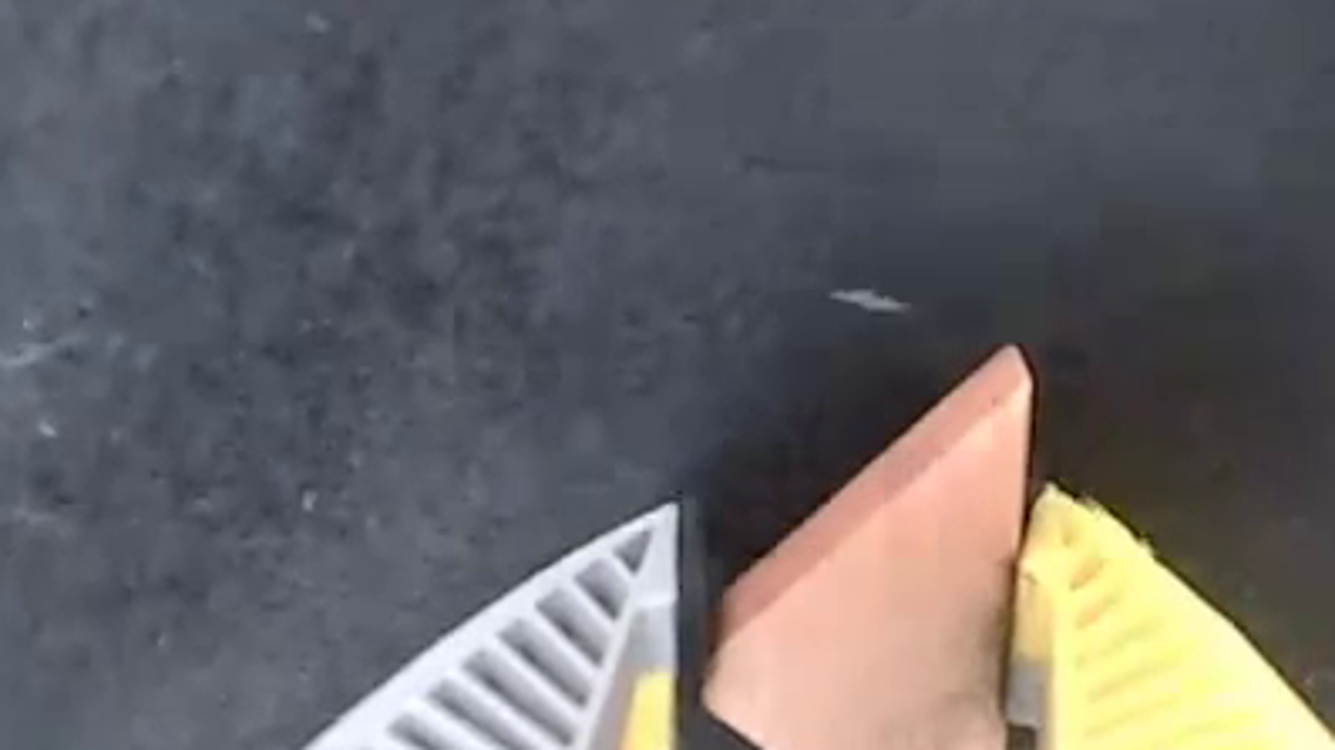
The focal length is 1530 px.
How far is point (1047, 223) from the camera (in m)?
0.114
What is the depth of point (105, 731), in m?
0.132
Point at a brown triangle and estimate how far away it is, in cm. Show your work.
Location: (882, 650)
Edge pixels: (720, 610), (1008, 631)
Size in pixels = √((1008 - 720)² + (631 - 610)²) = 289 px
Real size ≈ 2.3 cm
Distance from the camera = focal length × real size / size in pixels = 1530 × 2.3 / 289 = 12.2 cm
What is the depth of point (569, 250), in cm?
11.5
